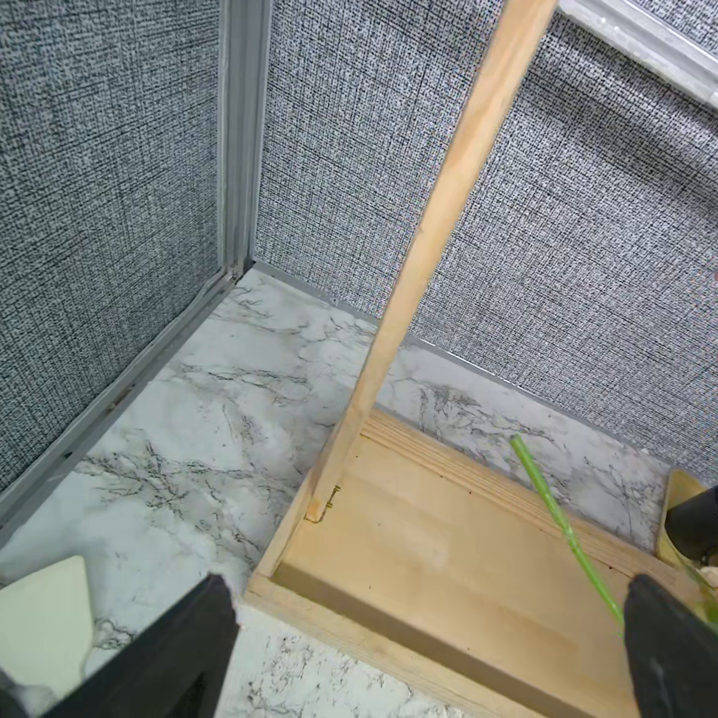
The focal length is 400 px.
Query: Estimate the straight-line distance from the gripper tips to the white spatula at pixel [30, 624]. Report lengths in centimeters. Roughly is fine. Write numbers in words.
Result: Forty centimetres
